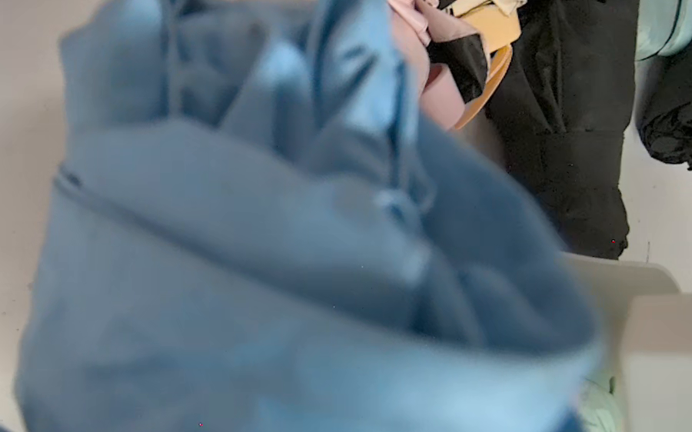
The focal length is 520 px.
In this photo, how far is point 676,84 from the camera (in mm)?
494

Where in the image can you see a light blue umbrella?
[270,371]

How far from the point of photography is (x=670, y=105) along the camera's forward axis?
1.602ft

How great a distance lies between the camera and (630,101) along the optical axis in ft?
1.230

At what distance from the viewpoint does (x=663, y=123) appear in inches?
19.61

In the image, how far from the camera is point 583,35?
1.140 feet

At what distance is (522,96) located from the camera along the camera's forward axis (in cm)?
35.4

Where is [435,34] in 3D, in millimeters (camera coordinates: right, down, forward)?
(34, -72, 261)

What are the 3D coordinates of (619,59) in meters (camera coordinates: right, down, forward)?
(0.144, -0.078, 0.363)

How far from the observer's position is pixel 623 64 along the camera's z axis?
0.366 meters

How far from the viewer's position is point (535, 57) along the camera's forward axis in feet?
1.171
